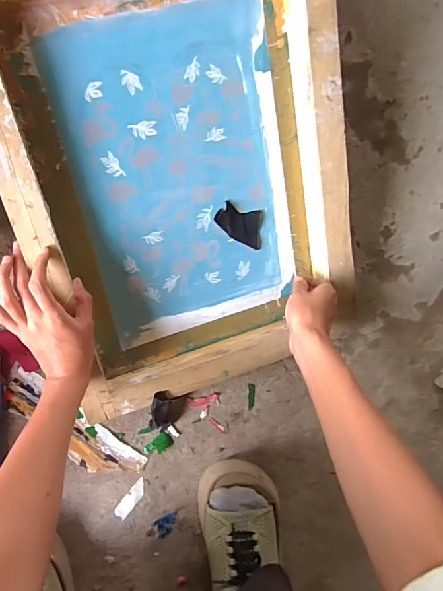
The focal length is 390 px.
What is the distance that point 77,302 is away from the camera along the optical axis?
0.398m

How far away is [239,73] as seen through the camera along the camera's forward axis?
441mm

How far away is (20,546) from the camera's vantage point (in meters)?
0.237

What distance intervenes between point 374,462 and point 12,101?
1.504 feet

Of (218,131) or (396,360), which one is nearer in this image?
(218,131)

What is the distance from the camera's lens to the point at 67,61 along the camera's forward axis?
37.0cm

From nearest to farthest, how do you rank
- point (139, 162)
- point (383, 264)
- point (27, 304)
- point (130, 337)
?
point (27, 304), point (139, 162), point (130, 337), point (383, 264)

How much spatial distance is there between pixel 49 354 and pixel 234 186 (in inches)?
11.20

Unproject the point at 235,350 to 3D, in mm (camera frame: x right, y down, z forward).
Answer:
(11, 70, 501)

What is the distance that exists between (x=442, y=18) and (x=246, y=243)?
46.8 centimetres

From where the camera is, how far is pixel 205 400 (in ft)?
1.744

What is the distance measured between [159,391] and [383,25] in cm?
61.1

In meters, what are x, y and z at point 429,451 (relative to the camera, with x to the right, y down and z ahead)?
(0.289, 0.228, 0.635)

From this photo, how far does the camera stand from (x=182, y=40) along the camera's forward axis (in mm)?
410

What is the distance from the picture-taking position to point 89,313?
0.402 m

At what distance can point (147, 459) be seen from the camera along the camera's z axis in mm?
503

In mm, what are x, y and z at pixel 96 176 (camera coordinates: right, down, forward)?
(-140, -129, 411)

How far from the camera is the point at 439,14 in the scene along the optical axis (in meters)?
0.654

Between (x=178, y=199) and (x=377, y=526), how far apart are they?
0.358 metres

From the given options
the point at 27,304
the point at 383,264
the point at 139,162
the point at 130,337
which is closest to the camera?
the point at 27,304

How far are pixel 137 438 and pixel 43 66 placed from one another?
0.440 m

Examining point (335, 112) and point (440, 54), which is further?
point (440, 54)
